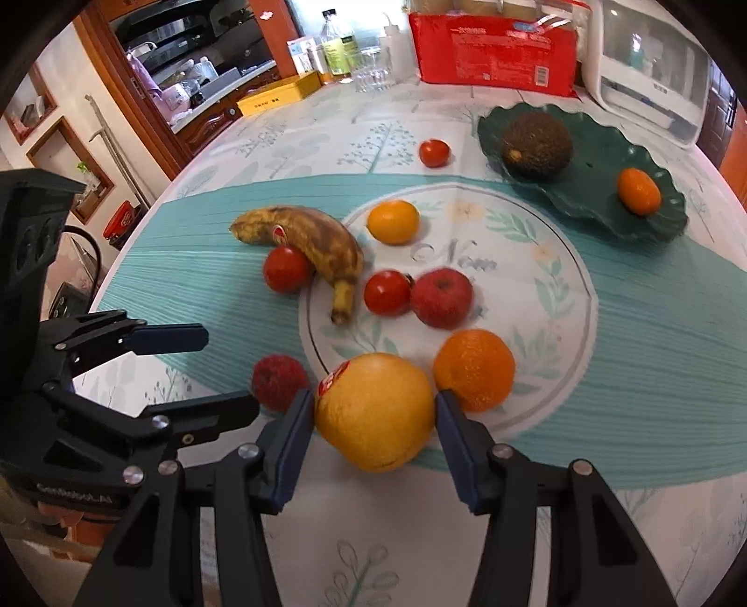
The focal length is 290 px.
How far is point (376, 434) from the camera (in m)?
0.101
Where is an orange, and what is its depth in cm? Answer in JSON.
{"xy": [475, 365], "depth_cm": 11.8}
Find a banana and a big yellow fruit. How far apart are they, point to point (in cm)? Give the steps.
Banana: pixel (317, 235), depth ≈ 17.8 cm
Big yellow fruit: pixel (374, 412), depth ≈ 10.2 cm
Gap across the image ≈ 9.7 cm
Depth gap = 17.8 - 10.2 = 7.6 cm
Straight-line distance = sqrt(gap across the image^2 + depth gap^2) = sqrt(9.7^2 + 7.6^2) = 12.3 cm
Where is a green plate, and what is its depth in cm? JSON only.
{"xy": [584, 190], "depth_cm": 18.3}
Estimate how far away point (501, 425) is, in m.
0.131
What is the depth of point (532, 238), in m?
0.178
